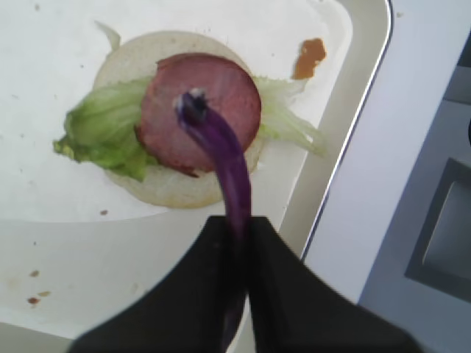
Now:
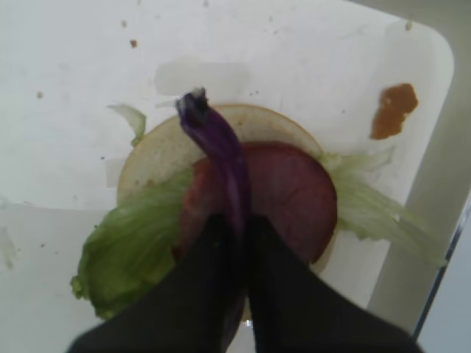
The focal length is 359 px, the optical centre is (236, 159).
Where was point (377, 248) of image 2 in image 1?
[292, 167]
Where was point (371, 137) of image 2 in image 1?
[292, 77]
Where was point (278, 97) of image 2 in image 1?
[225, 36]
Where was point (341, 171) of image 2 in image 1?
[268, 91]
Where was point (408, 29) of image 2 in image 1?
[321, 1]
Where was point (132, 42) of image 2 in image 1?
out of view
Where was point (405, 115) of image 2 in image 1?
[316, 62]
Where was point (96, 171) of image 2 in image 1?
[75, 75]
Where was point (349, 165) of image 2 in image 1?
[273, 87]
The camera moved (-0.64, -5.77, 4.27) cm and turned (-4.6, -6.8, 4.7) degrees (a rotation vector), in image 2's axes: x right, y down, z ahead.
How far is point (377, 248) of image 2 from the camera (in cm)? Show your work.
In image 1: (292, 167)
Lens distortion: small
Without the rotation = (292, 167) rotated by (4.6, 6.8, -4.7) degrees = (336, 131)
Parallax in y = 131 - 248 = -117 px
Pixels from centre = 131 - 159 = -28 px
Depth = (focal length × move down - pixels from centre × move ahead) / parallax = (359 × (-5.77) - (-28) × 4.27) / (-117) = (-2071.43 - (-119.56)) / (-117) = -1951.87 / (-117) = 16.7 cm
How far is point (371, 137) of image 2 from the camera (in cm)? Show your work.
In image 1: (292, 77)
Lens distortion: small
Without the rotation = (292, 77) rotated by (4.6, 6.8, -4.7) degrees = (330, 37)
Parallax in y = 37 - 137 = -100 px
Pixels from centre = 37 - 159 = -122 px
Depth = (focal length × move down - pixels from centre × move ahead) / parallax = (359 × (-5.77) - (-122) × 4.27) / (-100) = (-2071.43 - (-520.94)) / (-100) = -1550.49 / (-100) = 15.5 cm
